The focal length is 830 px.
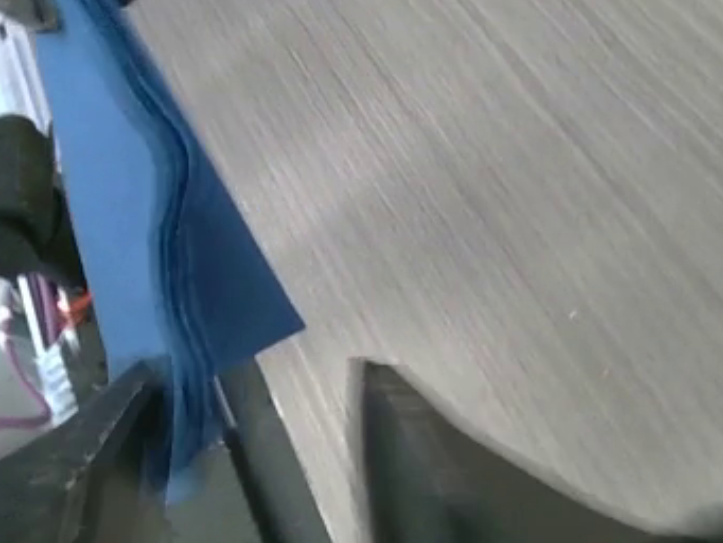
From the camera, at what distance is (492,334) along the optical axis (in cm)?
45.3

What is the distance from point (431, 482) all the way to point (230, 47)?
564mm

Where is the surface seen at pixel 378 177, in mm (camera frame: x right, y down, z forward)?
(9, -58, 517)

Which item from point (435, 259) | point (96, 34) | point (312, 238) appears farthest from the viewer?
point (312, 238)

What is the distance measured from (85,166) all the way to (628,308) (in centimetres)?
30.8

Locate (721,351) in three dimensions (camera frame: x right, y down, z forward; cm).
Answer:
(16.5, 3.7, 40.0)

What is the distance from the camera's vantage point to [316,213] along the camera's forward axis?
0.530 metres

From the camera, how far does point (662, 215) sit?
432mm

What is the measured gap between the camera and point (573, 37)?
48.5 centimetres

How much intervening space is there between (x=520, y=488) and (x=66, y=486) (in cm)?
4.8

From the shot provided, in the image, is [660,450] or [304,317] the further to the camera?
[304,317]

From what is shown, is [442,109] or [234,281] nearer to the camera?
[234,281]

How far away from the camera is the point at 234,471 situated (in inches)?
19.64

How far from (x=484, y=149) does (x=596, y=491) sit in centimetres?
19.8

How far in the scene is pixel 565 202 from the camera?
1.500 feet

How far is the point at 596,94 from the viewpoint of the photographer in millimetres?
468

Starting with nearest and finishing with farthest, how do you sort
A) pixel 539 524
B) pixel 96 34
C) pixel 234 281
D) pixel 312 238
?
pixel 539 524 → pixel 96 34 → pixel 234 281 → pixel 312 238

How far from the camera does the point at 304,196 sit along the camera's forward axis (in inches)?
21.20

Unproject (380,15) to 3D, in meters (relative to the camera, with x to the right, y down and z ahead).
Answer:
(0.012, -0.169, 0.555)

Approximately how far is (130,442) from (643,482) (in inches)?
13.03

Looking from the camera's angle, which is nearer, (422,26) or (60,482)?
(60,482)

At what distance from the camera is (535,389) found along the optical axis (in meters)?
0.433
